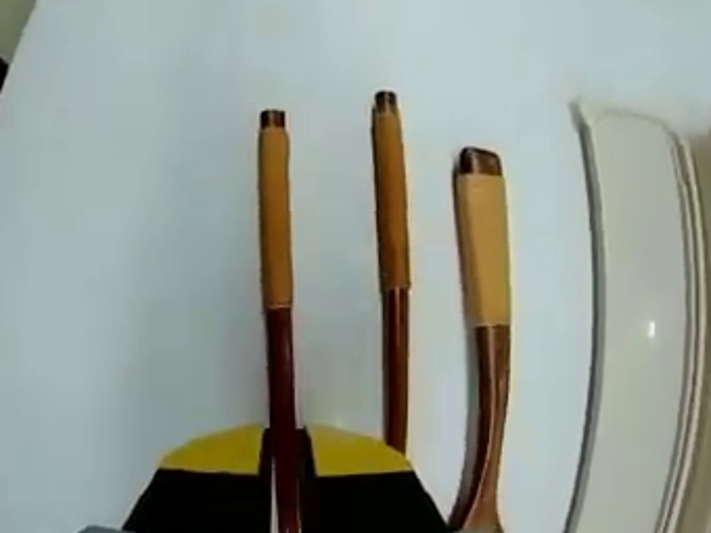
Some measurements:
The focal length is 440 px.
### What's the z-distance of the spoon seen at column 484, row 297 from the camera in millimetres?
129mm

### what is distance of the surface at column 325, row 159 to the camera
Report lengths in millimetres.
137mm

### Camera-to-surface at column 57, row 425 range in millimetres?
117mm

### From where this photo was taken, how far away is the white table seen at column 170, row 13 in millimetres?
140mm

### Report the point-to-point distance between the spoon seen at column 484, row 297 and the white table seen at column 170, row 13. Report lengths in millimetres.
152mm

